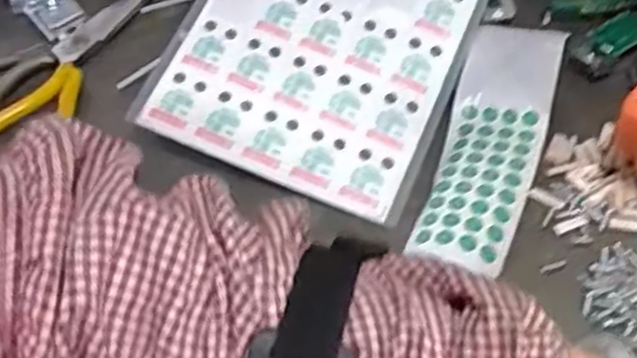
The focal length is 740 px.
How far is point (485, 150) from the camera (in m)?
0.459
